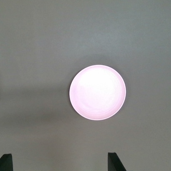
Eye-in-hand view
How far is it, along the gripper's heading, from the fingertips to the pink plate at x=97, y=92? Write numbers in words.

seventeen inches

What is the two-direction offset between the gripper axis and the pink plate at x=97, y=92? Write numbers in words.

four inches to the right, one inch up

